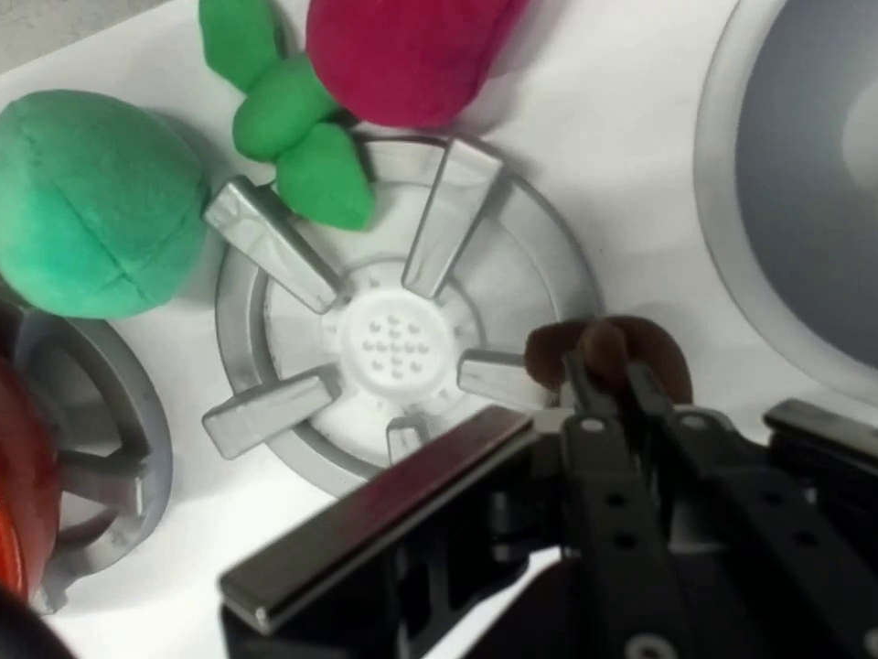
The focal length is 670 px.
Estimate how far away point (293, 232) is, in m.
0.205
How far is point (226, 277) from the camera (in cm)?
22.8
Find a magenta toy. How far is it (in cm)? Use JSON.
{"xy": [411, 56], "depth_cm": 16.6}
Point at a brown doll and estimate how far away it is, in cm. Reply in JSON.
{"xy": [663, 354], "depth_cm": 17.3}
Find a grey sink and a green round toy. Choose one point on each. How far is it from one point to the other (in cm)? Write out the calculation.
Grey sink: pixel (721, 182), depth ≈ 19.4 cm
Green round toy: pixel (84, 206), depth ≈ 17.6 cm
Gap in the image plane ≈ 17.3 cm
Depth gap = 19.4 - 17.6 = 1.8 cm
Distance = sqrt(gap in the image plane^2 + depth gap^2) = sqrt(17.3^2 + 1.8^2) = 17.4 cm
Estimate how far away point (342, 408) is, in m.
0.235
